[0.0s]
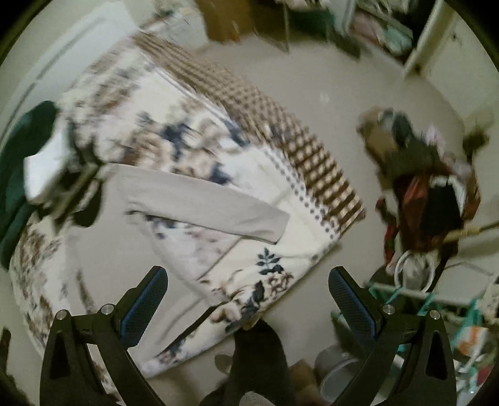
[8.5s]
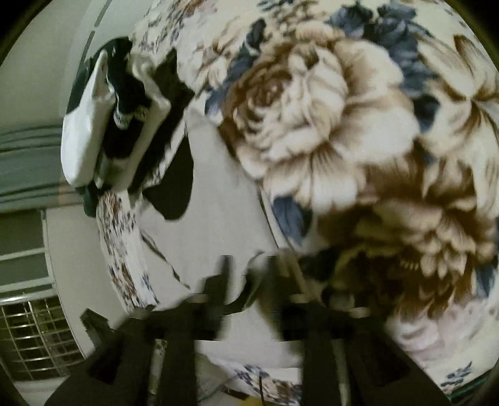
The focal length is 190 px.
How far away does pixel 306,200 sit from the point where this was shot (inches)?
6.5
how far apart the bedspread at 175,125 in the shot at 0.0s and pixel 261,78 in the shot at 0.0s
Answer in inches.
38.4
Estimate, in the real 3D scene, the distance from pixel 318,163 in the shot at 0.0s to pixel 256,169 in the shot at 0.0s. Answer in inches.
5.1
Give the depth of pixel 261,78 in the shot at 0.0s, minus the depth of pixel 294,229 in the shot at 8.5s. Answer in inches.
34.6
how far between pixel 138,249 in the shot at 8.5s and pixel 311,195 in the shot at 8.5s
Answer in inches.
19.5
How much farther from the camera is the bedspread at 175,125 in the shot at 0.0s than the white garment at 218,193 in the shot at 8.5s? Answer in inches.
6.5
